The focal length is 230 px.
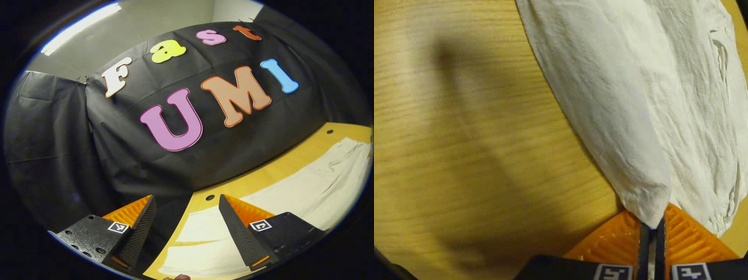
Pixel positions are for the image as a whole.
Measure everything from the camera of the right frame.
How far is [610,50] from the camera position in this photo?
0.10 metres

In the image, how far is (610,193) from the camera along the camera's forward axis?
0.394 feet

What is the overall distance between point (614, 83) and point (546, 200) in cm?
7.1

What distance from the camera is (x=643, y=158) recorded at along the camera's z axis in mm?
107

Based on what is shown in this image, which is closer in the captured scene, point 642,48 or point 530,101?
point 530,101

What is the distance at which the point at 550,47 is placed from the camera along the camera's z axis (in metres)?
0.10

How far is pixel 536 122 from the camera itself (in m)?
0.10

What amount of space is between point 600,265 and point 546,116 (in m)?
0.07

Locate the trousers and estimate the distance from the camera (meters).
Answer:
(635, 49), 0.117 meters

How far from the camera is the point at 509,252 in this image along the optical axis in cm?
9.3

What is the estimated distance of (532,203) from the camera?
3.91 inches

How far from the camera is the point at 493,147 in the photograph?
0.09m

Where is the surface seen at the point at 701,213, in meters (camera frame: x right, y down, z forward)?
(0.105, 0.073, 0.144)

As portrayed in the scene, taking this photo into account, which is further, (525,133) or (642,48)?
(642,48)

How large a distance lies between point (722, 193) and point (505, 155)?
0.18m

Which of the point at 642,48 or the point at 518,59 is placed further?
the point at 642,48

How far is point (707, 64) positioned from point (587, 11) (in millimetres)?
112

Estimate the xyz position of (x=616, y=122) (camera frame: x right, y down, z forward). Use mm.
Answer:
(27, -9, 103)
